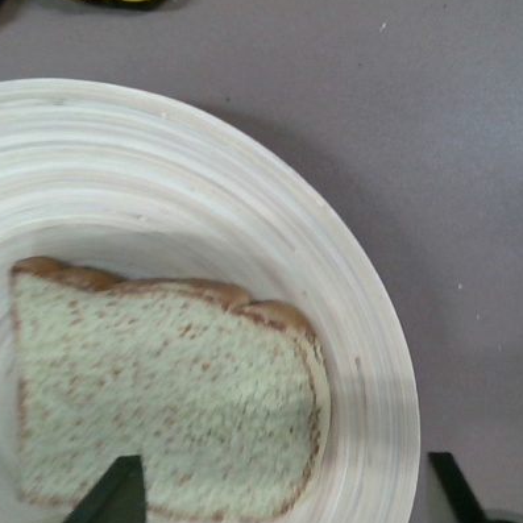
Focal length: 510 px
[request] Grasp planning: width of the bread seen at (189, 376) (mm)?
[reply] Probably around 130mm.
[request] I want to know how far the bread seen at (189, 376) is from the camera. [mm]
[reply] The depth is 210mm.
[request] Any idea how far the bread seen at (189, 376) is from the plate seen at (121, 179) (mm)?
[reply] Estimated: 84mm.
